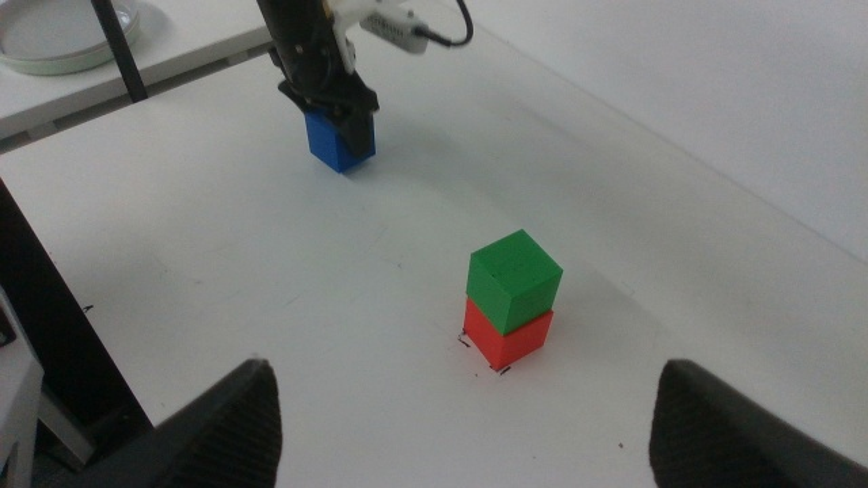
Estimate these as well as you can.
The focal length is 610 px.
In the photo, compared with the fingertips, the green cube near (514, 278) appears higher.
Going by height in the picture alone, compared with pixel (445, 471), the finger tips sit higher.
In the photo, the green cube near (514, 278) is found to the right of the gripper.
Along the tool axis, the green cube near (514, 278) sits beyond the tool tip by 0.305 m.
